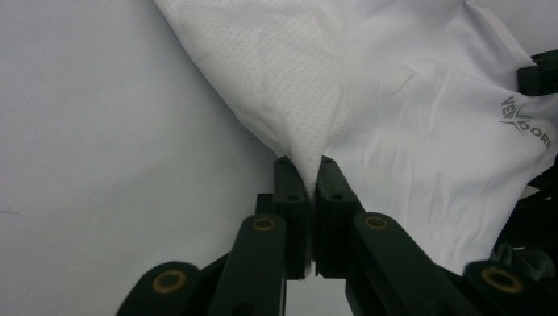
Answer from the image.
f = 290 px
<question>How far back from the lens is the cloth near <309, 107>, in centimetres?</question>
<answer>10.3</answer>
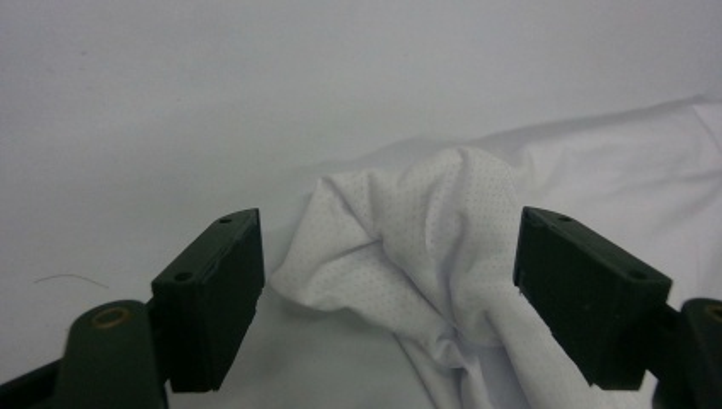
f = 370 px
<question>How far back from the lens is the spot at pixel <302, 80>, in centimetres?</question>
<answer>13.6</answer>
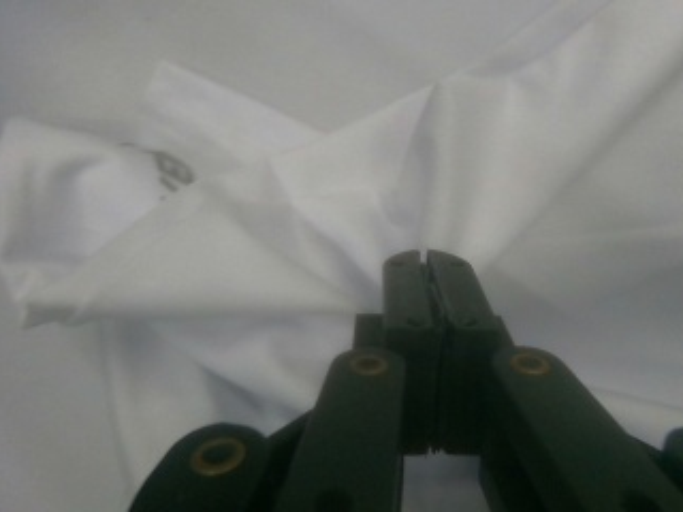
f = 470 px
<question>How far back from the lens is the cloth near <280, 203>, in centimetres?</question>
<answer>15.1</answer>
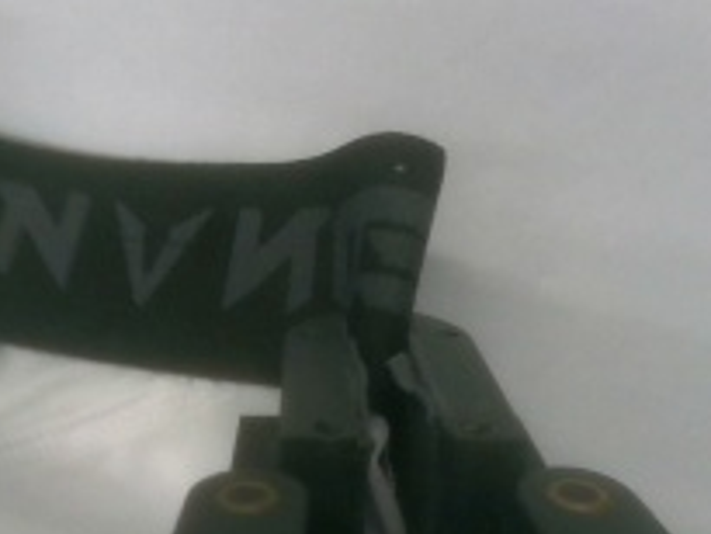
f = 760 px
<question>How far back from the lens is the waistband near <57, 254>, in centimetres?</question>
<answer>11.5</answer>
